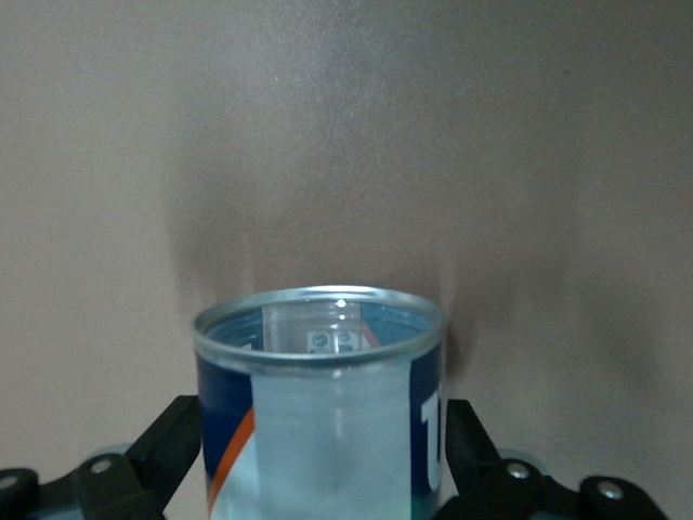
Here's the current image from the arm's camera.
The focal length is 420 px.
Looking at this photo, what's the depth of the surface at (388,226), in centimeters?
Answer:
15.7 cm
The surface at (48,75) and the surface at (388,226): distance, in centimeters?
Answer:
14.6 cm
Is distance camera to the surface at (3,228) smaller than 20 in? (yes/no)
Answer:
Yes
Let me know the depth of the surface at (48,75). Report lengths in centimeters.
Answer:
16.3 cm
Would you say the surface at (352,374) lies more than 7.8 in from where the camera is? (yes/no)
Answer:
No
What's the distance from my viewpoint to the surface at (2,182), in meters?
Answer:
0.172 m
